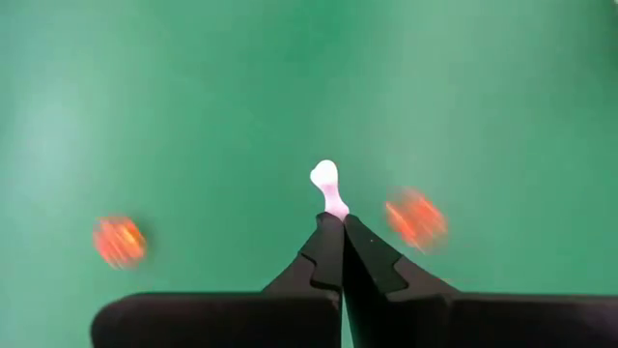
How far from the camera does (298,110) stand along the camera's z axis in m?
0.194

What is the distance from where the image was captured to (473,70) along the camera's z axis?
0.611ft

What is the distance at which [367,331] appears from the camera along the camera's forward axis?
7.1 cm

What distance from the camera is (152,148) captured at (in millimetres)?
200

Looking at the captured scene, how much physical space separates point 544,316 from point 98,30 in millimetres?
281

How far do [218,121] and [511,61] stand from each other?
18.1 centimetres

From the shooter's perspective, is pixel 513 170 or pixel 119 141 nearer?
pixel 513 170

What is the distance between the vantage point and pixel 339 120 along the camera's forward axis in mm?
190

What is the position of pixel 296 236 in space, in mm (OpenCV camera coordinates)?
(-10, 36, 182)

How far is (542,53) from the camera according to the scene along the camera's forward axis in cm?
18.3

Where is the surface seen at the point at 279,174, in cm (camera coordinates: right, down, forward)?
(-2.0, 0.0, 18.8)

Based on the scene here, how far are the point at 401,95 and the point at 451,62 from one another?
0.120 ft

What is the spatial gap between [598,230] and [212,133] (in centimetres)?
22.5

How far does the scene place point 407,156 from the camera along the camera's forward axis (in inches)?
7.19

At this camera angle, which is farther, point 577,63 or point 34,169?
point 34,169

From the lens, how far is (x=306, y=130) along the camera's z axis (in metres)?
0.191
